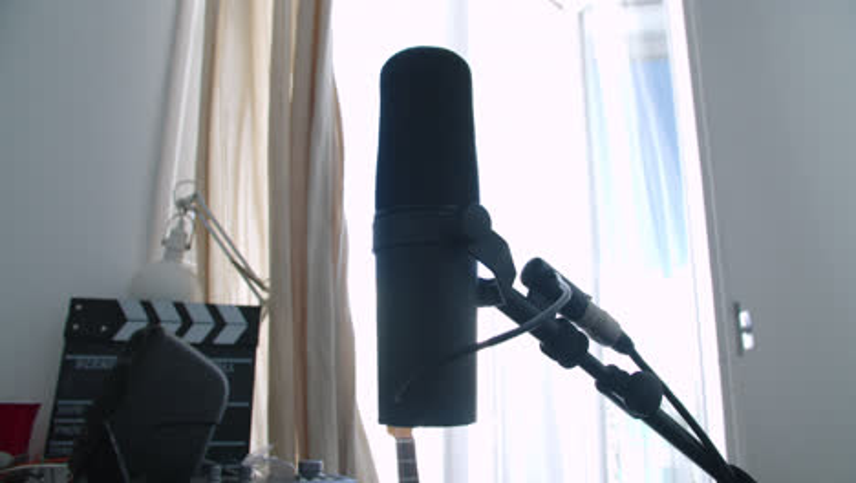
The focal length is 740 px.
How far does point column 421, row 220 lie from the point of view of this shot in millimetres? 375
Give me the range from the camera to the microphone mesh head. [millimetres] 388
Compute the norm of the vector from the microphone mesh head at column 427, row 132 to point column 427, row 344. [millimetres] 110
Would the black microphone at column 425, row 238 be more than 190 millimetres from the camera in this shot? yes
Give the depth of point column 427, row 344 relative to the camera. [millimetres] 364
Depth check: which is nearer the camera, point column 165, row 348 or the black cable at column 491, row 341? black cable at column 491, row 341
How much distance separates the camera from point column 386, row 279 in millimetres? 381
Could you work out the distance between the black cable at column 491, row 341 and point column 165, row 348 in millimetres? 194
